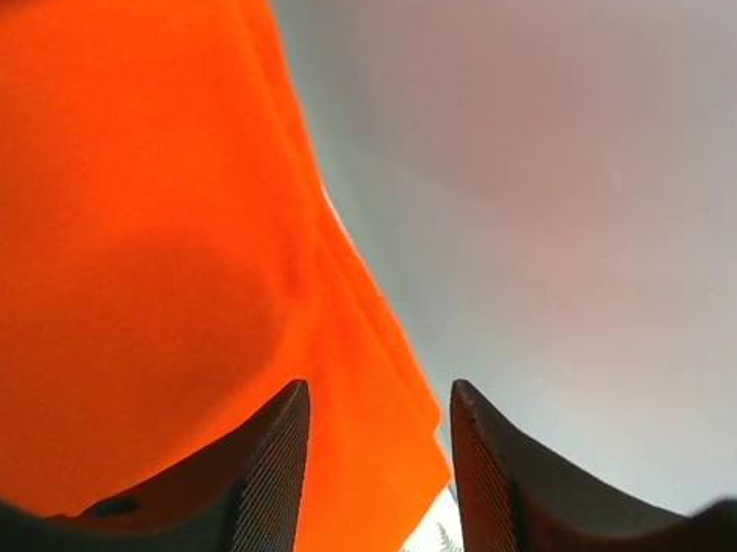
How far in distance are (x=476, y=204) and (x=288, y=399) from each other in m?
0.102

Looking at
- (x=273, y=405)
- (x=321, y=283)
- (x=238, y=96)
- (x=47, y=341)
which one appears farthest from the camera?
(x=321, y=283)

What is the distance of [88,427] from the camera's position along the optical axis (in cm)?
15.1

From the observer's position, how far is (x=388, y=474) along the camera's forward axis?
205mm

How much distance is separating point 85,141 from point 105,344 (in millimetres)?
49

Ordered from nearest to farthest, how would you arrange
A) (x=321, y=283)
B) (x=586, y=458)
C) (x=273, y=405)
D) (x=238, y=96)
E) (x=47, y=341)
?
(x=273, y=405) → (x=47, y=341) → (x=238, y=96) → (x=321, y=283) → (x=586, y=458)

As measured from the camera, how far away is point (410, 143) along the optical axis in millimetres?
200

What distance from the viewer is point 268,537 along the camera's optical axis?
9.5 centimetres

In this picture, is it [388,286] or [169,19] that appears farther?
[388,286]

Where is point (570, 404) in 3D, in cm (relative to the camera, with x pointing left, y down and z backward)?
(-8.0, 5.1, -23.8)

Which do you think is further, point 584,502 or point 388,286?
point 388,286

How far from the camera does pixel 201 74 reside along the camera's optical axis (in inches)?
6.28

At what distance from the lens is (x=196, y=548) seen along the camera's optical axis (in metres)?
0.061

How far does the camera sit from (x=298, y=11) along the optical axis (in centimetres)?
18.8

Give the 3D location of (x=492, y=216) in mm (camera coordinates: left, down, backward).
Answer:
(-40, -19, -200)

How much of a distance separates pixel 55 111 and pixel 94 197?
0.020m

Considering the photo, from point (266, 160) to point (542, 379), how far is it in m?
0.137

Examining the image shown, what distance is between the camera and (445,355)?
0.828 feet

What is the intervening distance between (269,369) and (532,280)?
0.305ft

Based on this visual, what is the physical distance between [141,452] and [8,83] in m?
0.092

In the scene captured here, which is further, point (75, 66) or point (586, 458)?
point (586, 458)

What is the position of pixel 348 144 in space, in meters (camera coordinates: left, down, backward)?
(0.007, -0.043, -0.208)

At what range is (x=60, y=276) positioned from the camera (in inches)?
5.70
